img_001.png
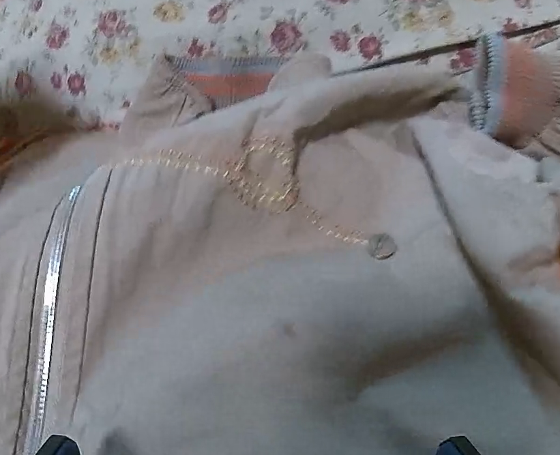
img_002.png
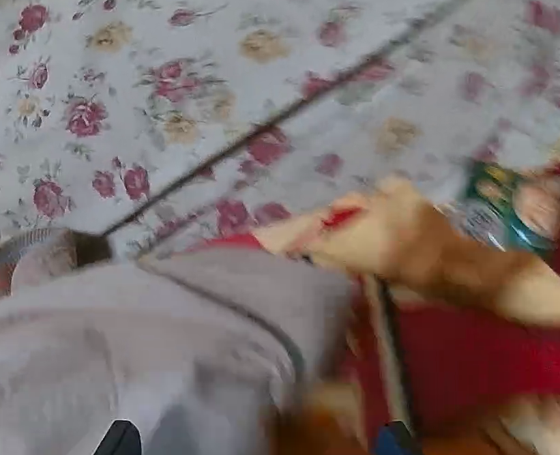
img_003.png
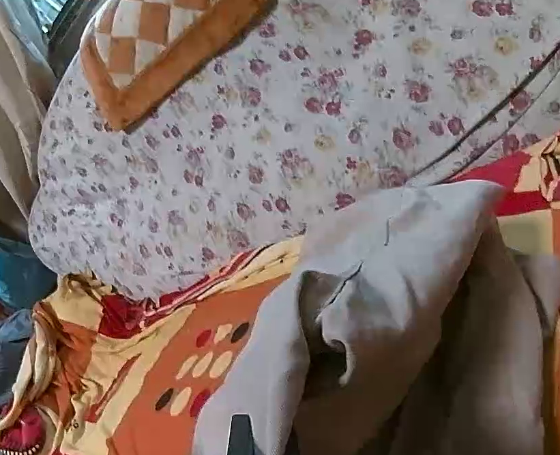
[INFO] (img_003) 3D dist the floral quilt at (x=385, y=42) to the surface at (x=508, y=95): 0.163 meters
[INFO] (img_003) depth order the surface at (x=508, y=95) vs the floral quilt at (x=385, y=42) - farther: The floral quilt at (x=385, y=42)
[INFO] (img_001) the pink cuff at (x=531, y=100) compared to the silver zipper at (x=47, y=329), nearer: The silver zipper
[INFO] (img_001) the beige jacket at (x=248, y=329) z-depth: 0.146 meters
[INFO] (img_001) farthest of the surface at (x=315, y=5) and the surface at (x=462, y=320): The surface at (x=315, y=5)
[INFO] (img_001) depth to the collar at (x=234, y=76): 0.327 meters
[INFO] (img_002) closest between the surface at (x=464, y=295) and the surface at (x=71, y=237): The surface at (x=464, y=295)
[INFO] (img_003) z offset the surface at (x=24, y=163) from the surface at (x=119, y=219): 0.200 meters
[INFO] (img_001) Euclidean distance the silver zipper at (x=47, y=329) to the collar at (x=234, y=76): 0.248 meters
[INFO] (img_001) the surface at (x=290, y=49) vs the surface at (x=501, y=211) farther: The surface at (x=290, y=49)
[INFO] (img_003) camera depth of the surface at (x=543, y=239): 0.292 meters
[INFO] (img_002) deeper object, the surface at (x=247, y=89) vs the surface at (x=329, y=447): The surface at (x=247, y=89)
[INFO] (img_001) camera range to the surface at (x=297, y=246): 0.190 meters
